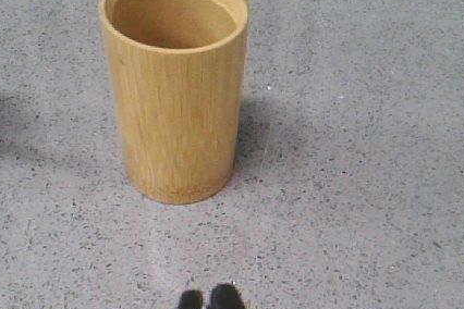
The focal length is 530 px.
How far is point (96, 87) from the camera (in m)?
0.437
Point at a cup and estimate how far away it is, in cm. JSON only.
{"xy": [173, 21], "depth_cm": 33.5}
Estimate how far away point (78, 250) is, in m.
0.341
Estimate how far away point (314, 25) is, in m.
0.500
